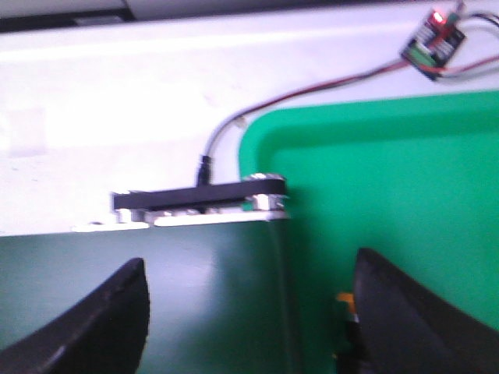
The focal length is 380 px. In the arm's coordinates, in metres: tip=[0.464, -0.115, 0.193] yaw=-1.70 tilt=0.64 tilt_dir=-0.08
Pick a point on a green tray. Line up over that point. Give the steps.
Green tray: at (394, 177)
Spot straight below the gripper: (261, 285)
Offset right in the image: about 0.099 m
Offset up in the image: about 0.073 m
Image right, in the arm's axes = (cos(yaw), sin(yaw)) = (cos(-1.70), sin(-1.70)) = (-0.129, -0.992)
Image up, in the arm's axes = (-sin(yaw), cos(yaw)) = (0.992, -0.129)
Move = offset right * image right + offset up * image up = 0.099 * (-0.129, -0.992) + 0.073 * (0.992, -0.129) = (0.060, -0.108) m
Target = tip + move = (0.464, -0.115) + (0.060, -0.108) = (0.524, -0.223) m
Length of the move = sqrt(0.060^2 + (-0.108)^2) = 0.124 m
Lined up before the move (within 0.02 m)? 0.124 >= 0.02, so no
